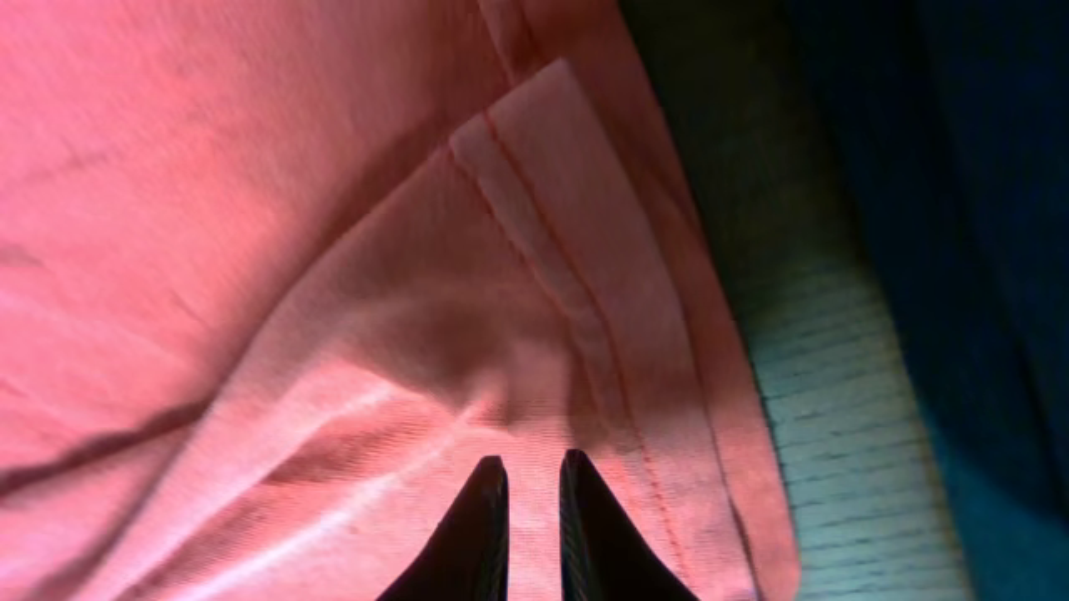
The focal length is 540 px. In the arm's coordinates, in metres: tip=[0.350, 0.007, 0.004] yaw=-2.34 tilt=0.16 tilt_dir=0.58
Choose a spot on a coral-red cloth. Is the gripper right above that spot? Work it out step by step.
Coral-red cloth: pixel (358, 281)
Going straight down, the gripper lands at: (539, 450)
Error right in the image ≈ -0.033 m
Error up in the image ≈ 0.033 m
Image right, in the arm's axes = (cos(yaw), sin(yaw)) = (cos(-2.34), sin(-2.34)) = (-0.696, -0.718)
Image up, in the arm's axes = (-sin(yaw), cos(yaw)) = (0.718, -0.696)
Move = error right · image right + error up · image up = -0.033 · (-0.696, -0.718) + 0.033 · (0.718, -0.696) = (0.047, 0.001) m
New position = tip + move = (0.350, 0.007) + (0.047, 0.001) = (0.397, 0.008) m
Distance to move = √(0.047² + 0.001²) = 0.047 m
Lined up (within 0.02 m)? 0.047 ≥ 0.02, so no
